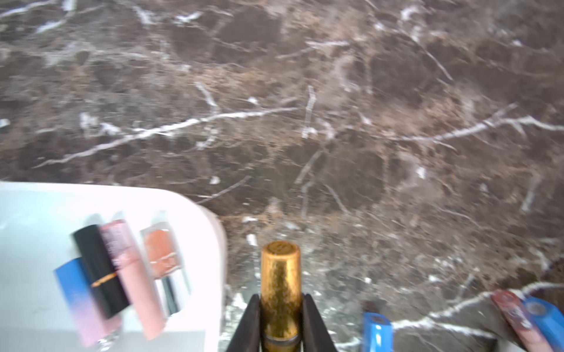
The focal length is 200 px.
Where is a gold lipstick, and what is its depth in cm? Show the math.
Position in the image: (280, 270)
Edges: (260, 296), (301, 296)
Size in the image = 301 - 260 = 41 px
Actual size ≈ 1.7 cm
Depth = focal length * actual size / size in the image = 200 * 1.7 / 41 = 8.3 cm
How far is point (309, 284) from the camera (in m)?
0.197
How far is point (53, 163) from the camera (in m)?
0.204
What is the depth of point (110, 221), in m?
0.195
